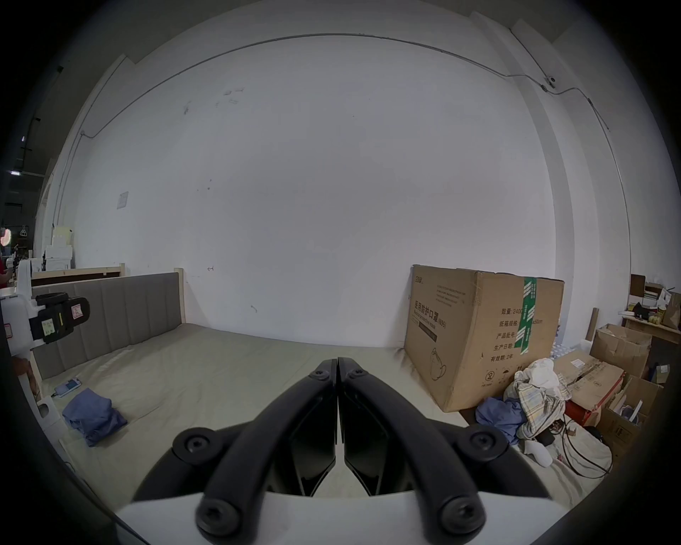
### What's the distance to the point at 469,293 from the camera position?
21.2 inches

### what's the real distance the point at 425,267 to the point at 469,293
15.8 inches

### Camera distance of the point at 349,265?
44.3 inches

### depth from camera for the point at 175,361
25.5 inches

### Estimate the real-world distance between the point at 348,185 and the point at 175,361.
50.5 inches

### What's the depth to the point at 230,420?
17.1 inches

